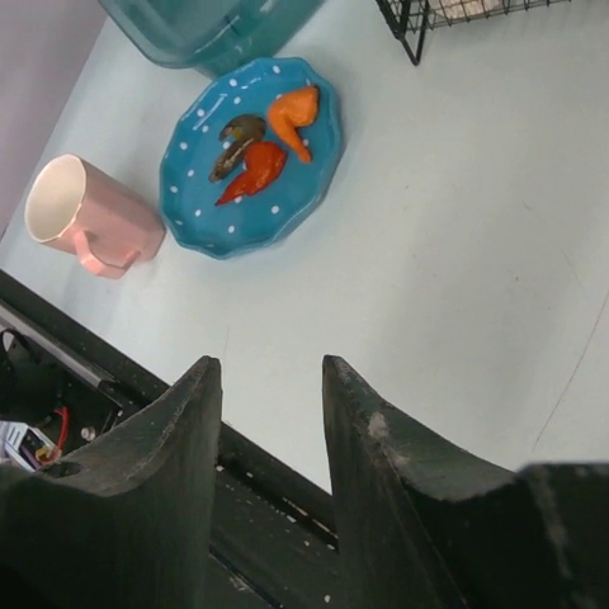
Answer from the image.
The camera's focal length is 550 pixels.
To line up with the gripper, should the pink mug travel right or left across the picture?
A: left
B: right
Answer:
B
Left or right: which way does the pink mug travel to reach the blue dotted plate at [222, 231] in this shot?
A: right
B: left
Answer:
A
